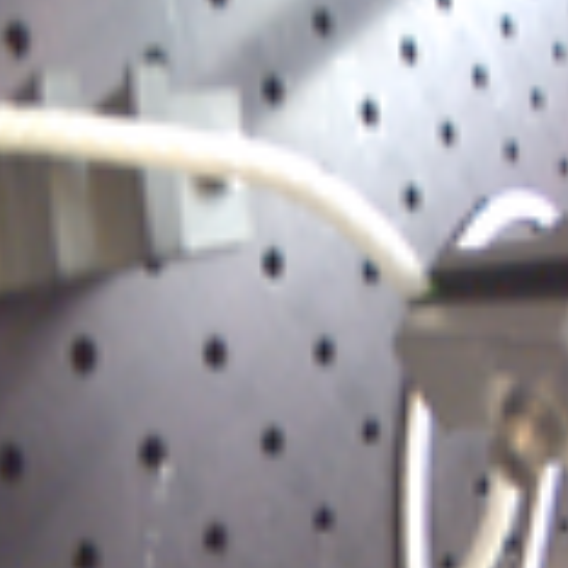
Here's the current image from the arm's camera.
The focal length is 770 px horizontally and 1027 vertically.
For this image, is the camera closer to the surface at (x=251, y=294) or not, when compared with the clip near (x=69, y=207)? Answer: no
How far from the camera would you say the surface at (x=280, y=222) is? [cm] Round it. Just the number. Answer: 20
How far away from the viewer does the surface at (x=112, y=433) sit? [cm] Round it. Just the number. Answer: 17
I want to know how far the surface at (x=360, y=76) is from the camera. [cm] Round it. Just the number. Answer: 22
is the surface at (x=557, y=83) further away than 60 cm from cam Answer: no
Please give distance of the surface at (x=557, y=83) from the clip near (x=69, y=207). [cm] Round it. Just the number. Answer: 21
